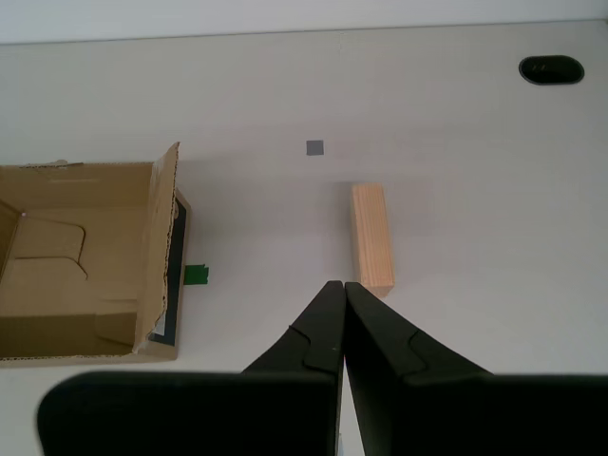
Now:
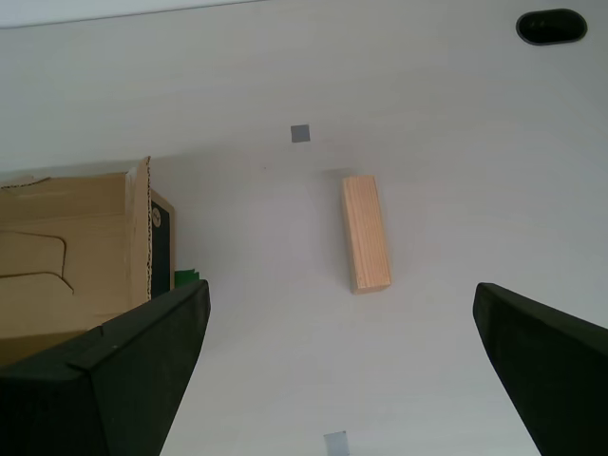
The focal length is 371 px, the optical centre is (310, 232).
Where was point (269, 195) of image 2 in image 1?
[281, 200]
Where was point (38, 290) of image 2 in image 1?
[54, 273]
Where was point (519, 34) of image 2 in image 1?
[521, 74]
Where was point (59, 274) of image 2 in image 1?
[76, 259]
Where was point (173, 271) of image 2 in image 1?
[184, 265]
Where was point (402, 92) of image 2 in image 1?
[411, 116]
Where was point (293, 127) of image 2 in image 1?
[308, 142]
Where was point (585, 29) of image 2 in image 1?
[582, 74]
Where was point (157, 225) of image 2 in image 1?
[175, 217]
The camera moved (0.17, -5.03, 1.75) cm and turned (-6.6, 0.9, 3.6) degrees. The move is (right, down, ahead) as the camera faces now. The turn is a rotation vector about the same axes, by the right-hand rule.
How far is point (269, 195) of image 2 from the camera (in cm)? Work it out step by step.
In image 1: (281, 200)
Lens distortion: small
With the camera's turn undone = (281, 200) rotated by (6.6, -0.9, -3.6) degrees = (271, 158)
Parallax in y = 158 - 195 = -37 px
Pixels from centre = 158 - 232 = -74 px
Depth = (focal length * move down - pixels from centre * move ahead) / parallax = (371 * (-5.03) - (-74) * 1.75) / (-37) = (-1866.13 - (-129.5)) / (-37) = -1736.63 / (-37) = 46.9 cm
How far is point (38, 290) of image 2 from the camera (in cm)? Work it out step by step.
In image 1: (54, 273)
Lens distortion: small
With the camera's turn undone = (54, 273) rotated by (6.6, -0.9, -3.6) degrees = (49, 247)
Parallax in y = 247 - 290 = -43 px
Pixels from centre = 247 - 232 = 15 px
Depth = (focal length * move down - pixels from centre * move ahead) / parallax = (371 * (-5.03) - 15 * 1.75) / (-43) = (-1866.13 - 26.25) / (-43) = -1892.38 / (-43) = 44.0 cm
